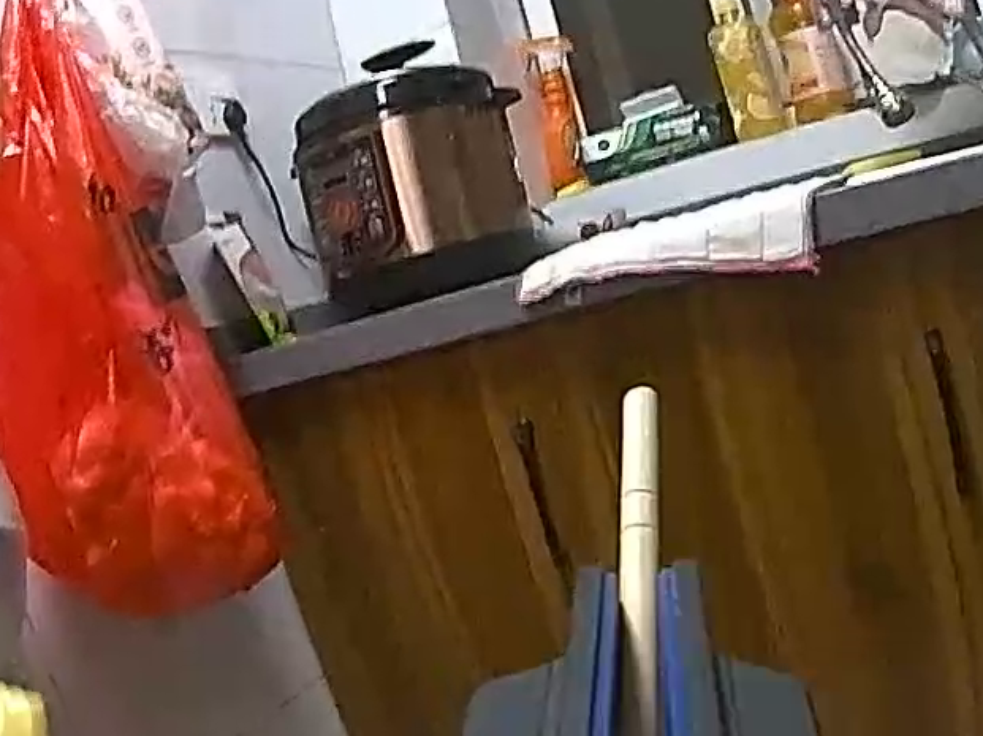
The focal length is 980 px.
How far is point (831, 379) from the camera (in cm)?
86.2
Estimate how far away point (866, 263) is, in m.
0.83
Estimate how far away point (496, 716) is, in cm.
9.0
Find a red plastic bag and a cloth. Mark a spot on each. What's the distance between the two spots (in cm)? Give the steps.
Red plastic bag: pixel (116, 428), depth ≈ 77.9 cm
Cloth: pixel (749, 235), depth ≈ 82.9 cm
Offset in the image plane ≈ 58.2 cm
Depth offset = 82.9 − 77.9 = 5.0 cm
Distance = √(offset in the image plane² + depth offset²) = √(58.2² + 5.0²) = 58.4 cm
